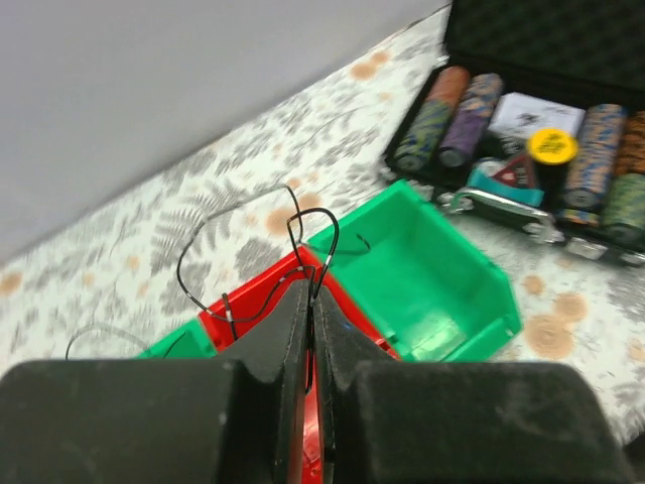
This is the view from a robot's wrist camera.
I need to know: is point (x=53, y=156) nearer the camera than point (x=173, y=197) is? (Y/N)
=> Y
What's the distance to point (x=588, y=127) from the camera position? No need to be exact.
=> 457 mm from the camera.
Guess how far point (x=222, y=69) is from the lens. No need to be exact.
=> Estimated at 505 mm.
Give the 3D distance separating point (x=53, y=156) and point (x=540, y=267). No need to be exact.
=> Straight line: 559 mm.
